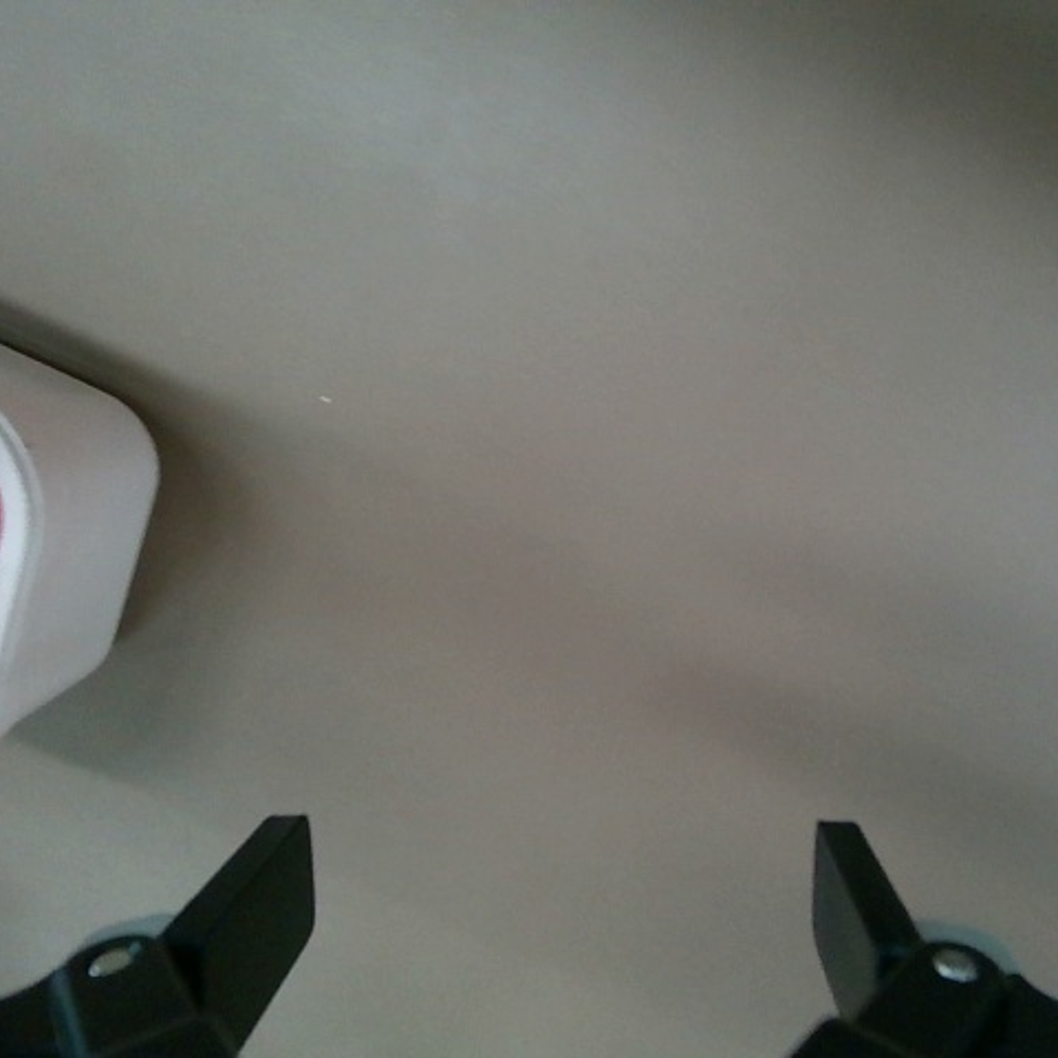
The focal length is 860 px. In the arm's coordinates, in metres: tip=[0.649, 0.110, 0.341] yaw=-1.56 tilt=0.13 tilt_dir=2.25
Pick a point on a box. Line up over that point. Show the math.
Box: at (56, 552)
Going straight down, the gripper lands at: (664, 520)
Offset right in the image ~ -0.290 m
Offset up in the image ~ 0.004 m
Image right, in the arm's axes = (cos(yaw), sin(yaw)) = (cos(-1.56), sin(-1.56)) = (0.011, -1.000)
Image up, in the arm's axes = (-sin(yaw), cos(yaw)) = (1.000, 0.011)
Move = offset right * image right + offset up * image up = -0.290 * (0.011, -1.000) + 0.004 * (1.000, 0.011) = (0.001, 0.290) m
Goal = tip + move = (0.649, 0.110) + (0.001, 0.290) = (0.650, 0.400) m
Length of the move = sqrt(0.001**2 + 0.290**2) = 0.290 m
Already lined up (within 0.02 m)? 0.290 >= 0.02, so no
